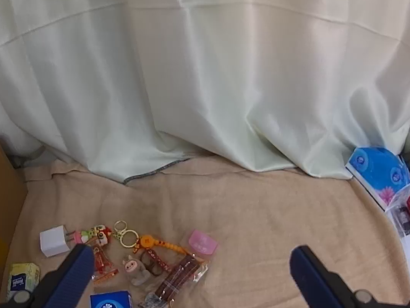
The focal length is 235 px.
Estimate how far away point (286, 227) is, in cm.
33.7
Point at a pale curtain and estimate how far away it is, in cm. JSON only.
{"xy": [192, 52], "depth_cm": 24.5}
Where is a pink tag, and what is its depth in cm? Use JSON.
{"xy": [203, 243], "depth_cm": 31.2}
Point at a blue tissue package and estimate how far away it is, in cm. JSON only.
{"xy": [379, 171], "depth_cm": 33.2}
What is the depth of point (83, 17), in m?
0.251
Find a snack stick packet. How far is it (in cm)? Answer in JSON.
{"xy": [176, 280], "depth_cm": 28.3}
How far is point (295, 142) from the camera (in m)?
0.373
